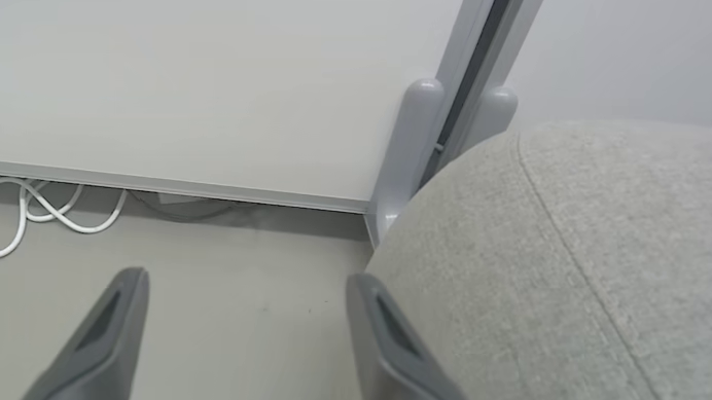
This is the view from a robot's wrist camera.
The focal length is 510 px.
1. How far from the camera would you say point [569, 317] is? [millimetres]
The camera is 180 mm from point [569, 317].
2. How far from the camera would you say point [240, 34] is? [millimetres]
The camera is 508 mm from point [240, 34].
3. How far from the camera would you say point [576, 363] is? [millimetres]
The camera is 167 mm from point [576, 363].
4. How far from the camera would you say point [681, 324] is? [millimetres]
The camera is 165 mm from point [681, 324].
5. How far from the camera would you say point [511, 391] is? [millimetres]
The camera is 175 mm from point [511, 391].
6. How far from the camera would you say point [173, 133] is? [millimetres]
The camera is 557 mm from point [173, 133].
